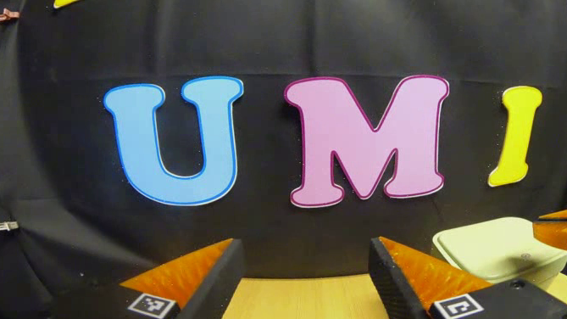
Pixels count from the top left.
Measured from the camera, point (236, 67) is 48 centimetres away.
The estimated depth of point (443, 176) from the camera is 51 centimetres.
Taking depth into account, point (236, 67) and point (250, 144) are 17 centimetres apart.
Looking through the camera, point (294, 77) is about 48 centimetres away.
Point (487, 86) and point (294, 77) are 43 centimetres apart.
In this image, the depth of point (177, 25) is roughly 46 centimetres.
